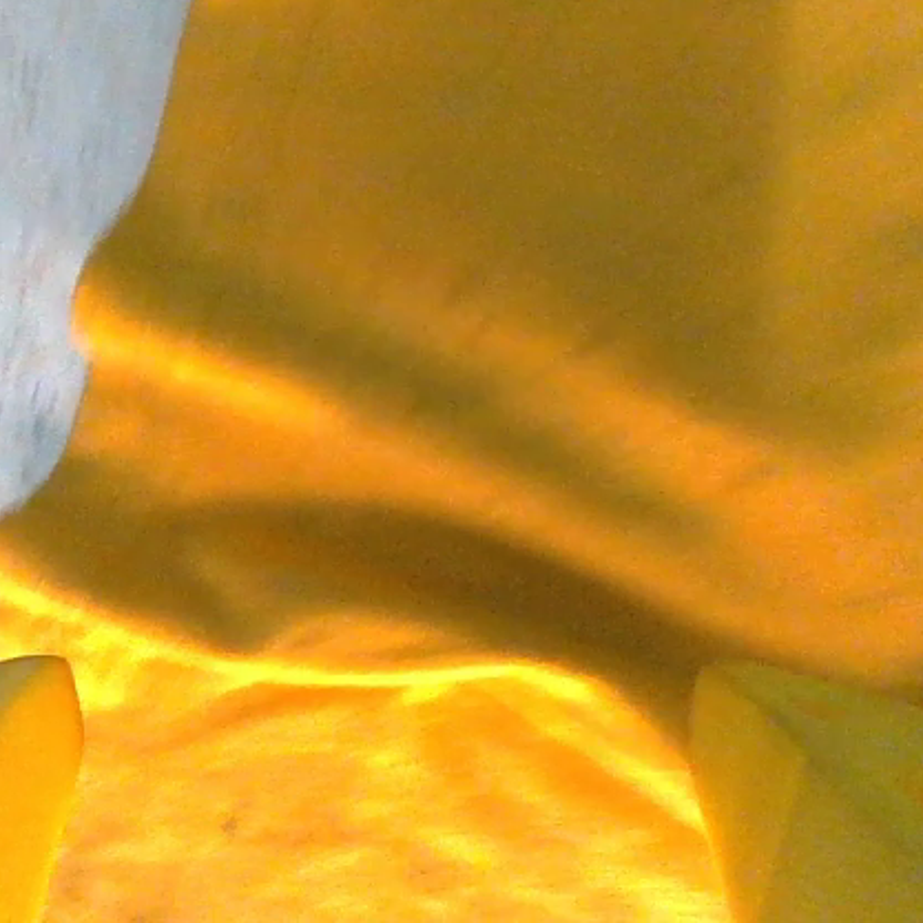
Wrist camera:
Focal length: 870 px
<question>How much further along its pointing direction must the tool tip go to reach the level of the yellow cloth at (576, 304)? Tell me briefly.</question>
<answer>About 5.3 centimetres along the axis.</answer>
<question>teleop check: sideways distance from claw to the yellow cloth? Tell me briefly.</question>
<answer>2.9 centimetres right or so.</answer>
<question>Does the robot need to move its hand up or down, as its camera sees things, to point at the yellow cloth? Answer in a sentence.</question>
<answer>It has to go up to point at the yellow cloth.</answer>
